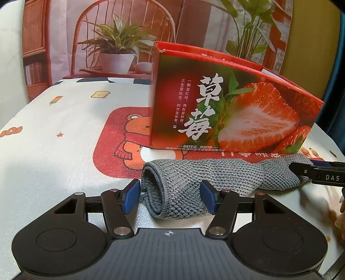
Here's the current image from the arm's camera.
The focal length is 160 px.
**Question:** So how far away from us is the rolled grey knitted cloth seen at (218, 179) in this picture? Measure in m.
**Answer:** It's about 0.155 m away.

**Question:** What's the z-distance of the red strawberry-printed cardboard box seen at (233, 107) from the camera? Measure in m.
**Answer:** Looks like 0.185 m.

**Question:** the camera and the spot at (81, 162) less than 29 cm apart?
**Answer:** Yes

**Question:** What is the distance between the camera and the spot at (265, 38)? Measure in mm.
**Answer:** That's 487 mm.

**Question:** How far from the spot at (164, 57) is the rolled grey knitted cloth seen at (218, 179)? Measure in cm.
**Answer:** Approximately 13.3 cm.

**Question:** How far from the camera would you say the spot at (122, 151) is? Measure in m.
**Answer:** That's 0.211 m.

